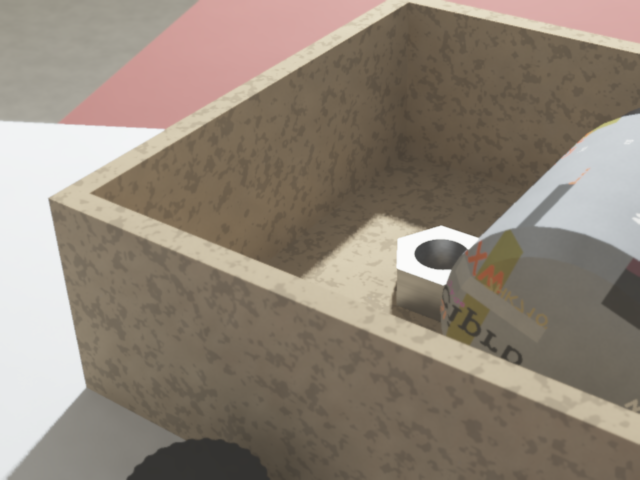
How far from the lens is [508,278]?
283mm

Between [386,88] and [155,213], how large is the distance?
0.141 m

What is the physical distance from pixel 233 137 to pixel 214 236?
3.6 cm

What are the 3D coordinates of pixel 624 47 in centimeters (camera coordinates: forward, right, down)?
(39.0, 11.4, -7.2)

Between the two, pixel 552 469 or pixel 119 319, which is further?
pixel 119 319

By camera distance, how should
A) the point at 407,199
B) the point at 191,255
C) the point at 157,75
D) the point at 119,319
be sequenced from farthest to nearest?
the point at 157,75 → the point at 407,199 → the point at 119,319 → the point at 191,255

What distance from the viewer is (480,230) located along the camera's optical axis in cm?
42.0

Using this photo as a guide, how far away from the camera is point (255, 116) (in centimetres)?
37.0

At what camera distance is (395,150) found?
46.6cm

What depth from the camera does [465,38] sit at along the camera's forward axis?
1.400ft

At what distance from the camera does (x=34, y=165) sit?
48.1 cm

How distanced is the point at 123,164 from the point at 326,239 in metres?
0.114

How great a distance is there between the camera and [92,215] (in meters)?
0.302

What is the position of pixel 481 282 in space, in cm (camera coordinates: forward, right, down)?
(28.9, 4.5, 1.2)

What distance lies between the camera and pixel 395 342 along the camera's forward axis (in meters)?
0.251

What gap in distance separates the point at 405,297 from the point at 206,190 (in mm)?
81

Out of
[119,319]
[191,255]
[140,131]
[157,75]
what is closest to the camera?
[191,255]

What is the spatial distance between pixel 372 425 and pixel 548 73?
19.7 cm

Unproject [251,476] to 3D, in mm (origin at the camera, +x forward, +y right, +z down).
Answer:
(280, -18, 64)

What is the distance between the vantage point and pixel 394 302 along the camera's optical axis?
1.254 feet

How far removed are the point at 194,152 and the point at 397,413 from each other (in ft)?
0.420

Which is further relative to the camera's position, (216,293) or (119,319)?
(119,319)

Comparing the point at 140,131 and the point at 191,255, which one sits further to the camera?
the point at 140,131
